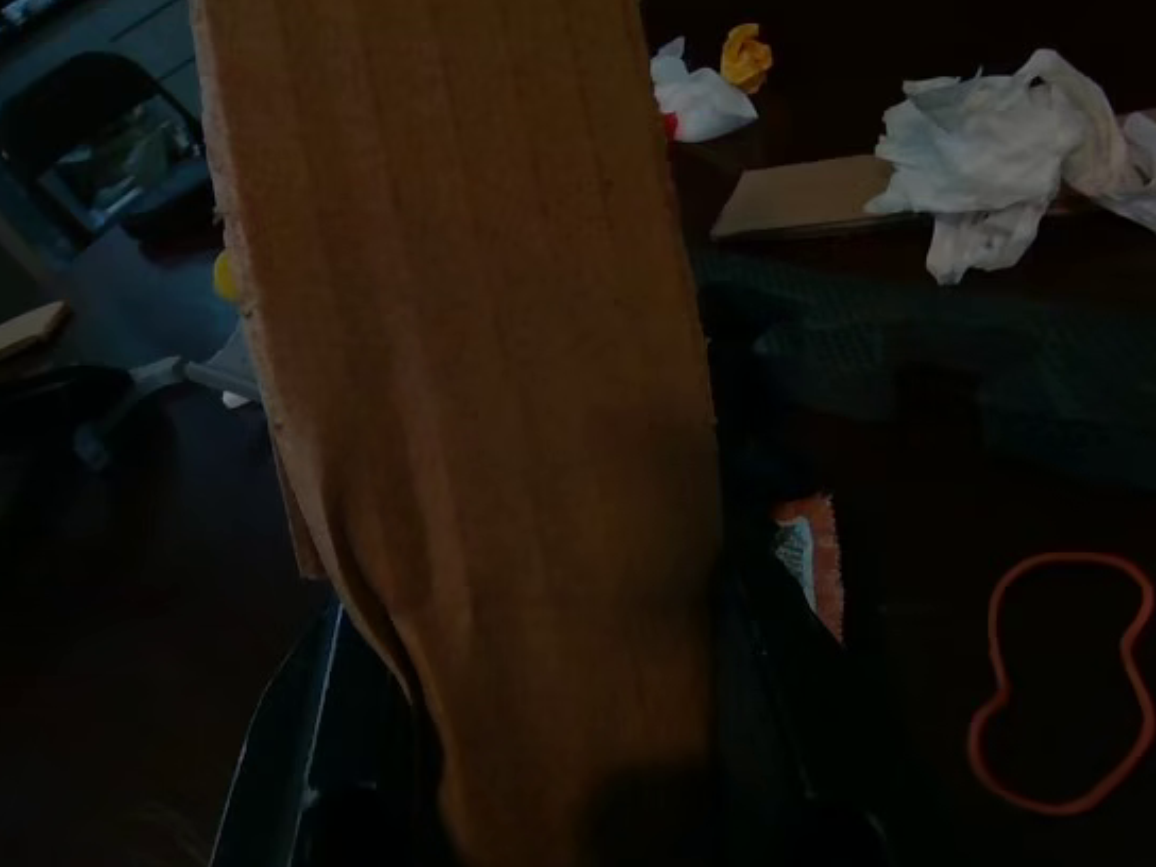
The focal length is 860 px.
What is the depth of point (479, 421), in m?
0.071
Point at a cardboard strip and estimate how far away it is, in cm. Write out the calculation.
Pixel: (460, 330)
Opposite edges: (272, 433), (704, 350)
Size in pixels = √((704 - 272)² + (433 - 350)²) = 440 px
Actual size ≈ 3.8 cm
Distance from the camera = focal length × actual size / size in pixels = 860 × 3.8 / 440 = 7.4 cm
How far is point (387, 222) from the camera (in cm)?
7.0
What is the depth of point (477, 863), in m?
0.073
